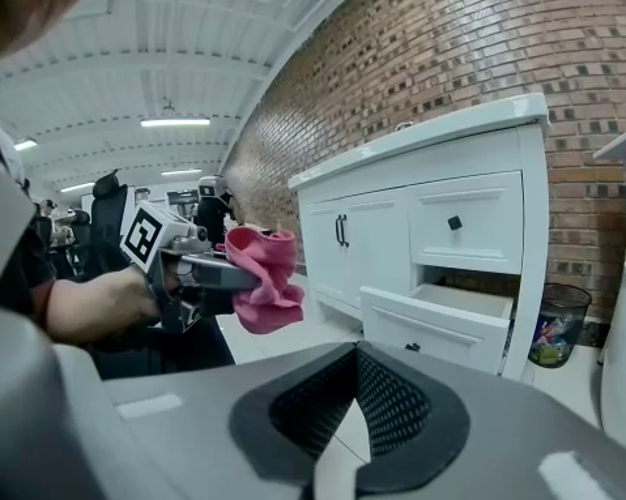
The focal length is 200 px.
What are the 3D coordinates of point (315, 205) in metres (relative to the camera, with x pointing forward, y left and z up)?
(0.907, -0.009, 0.205)

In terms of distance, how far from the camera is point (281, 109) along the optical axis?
214.6 cm

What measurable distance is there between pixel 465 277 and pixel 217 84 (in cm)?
427.3

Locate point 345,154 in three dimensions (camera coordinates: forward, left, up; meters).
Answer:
(0.619, -0.101, 0.322)

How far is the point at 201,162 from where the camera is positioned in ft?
18.345

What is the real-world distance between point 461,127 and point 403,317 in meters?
0.417

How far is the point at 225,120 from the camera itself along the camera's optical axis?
12.819 feet

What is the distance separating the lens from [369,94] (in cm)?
105.0

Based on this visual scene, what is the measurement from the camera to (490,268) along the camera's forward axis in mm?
328

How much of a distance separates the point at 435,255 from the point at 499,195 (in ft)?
0.713

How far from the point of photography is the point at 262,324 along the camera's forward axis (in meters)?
0.220

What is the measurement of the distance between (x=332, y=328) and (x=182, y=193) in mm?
5983

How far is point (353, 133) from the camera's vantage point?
1234 mm

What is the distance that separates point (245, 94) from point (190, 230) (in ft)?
13.613

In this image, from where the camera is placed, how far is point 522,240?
0.262 meters

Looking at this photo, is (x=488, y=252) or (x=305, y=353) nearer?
(x=305, y=353)

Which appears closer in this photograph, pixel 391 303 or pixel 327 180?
pixel 391 303

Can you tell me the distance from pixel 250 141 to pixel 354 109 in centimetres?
275.1

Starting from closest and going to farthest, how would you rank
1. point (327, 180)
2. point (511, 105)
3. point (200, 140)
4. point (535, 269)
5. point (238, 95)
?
point (511, 105) < point (535, 269) < point (327, 180) < point (238, 95) < point (200, 140)

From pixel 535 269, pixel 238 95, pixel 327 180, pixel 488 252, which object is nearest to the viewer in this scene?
pixel 535 269

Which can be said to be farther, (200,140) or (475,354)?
(200,140)

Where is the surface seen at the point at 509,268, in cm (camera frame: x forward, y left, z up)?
(29.2, -41.2, -4.2)

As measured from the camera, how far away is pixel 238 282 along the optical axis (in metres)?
0.228
